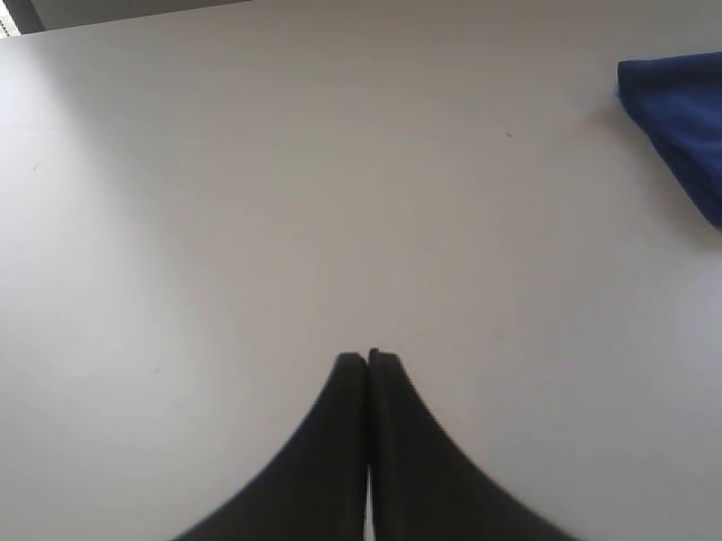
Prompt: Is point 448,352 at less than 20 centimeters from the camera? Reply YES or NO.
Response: NO.

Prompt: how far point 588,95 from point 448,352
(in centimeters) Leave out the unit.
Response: 26.2

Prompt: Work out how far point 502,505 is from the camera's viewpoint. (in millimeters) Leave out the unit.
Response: 66

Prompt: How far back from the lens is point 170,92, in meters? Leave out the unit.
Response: 0.502

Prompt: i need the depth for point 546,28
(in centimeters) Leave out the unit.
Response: 51.6

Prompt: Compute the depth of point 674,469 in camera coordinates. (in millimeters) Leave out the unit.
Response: 214

